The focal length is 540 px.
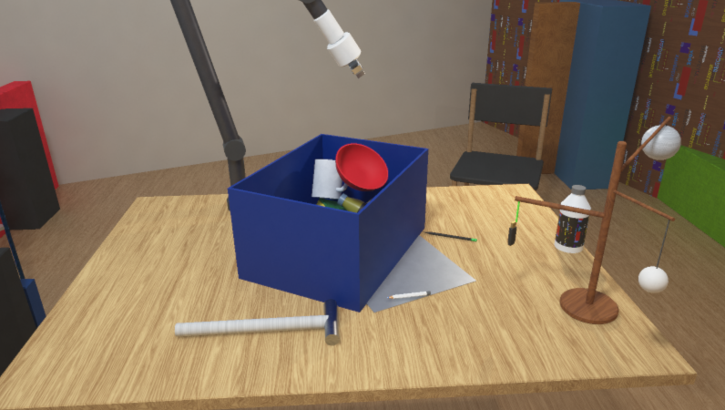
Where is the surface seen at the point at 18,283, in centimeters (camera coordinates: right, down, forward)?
(-112.9, 25.9, 174.8)

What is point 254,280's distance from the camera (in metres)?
1.17

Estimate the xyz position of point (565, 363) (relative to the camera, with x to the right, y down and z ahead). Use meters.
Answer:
(0.356, 0.277, 0.946)

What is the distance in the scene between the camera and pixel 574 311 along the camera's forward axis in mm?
1058

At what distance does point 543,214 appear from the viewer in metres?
1.47

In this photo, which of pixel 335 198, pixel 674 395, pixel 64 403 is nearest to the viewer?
pixel 64 403

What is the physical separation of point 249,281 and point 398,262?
13.48 inches

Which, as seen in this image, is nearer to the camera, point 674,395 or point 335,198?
point 335,198

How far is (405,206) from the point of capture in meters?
1.23

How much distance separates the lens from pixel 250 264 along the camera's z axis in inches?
45.72

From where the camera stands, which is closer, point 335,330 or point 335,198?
point 335,330

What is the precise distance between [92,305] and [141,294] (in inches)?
3.79

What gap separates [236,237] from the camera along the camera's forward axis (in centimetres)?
114.6

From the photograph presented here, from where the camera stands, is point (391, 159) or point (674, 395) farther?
point (674, 395)

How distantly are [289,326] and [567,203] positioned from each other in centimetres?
70.3

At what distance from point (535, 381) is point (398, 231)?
439 mm

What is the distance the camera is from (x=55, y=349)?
3.230ft

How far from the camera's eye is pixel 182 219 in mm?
1465

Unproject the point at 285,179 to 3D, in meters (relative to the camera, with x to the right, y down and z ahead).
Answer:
(-0.186, -0.063, 1.292)

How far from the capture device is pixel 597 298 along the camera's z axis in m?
1.10

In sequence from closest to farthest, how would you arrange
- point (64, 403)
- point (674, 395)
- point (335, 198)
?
point (64, 403), point (335, 198), point (674, 395)

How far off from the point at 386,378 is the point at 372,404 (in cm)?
114.1

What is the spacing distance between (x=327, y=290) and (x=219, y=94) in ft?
1.98
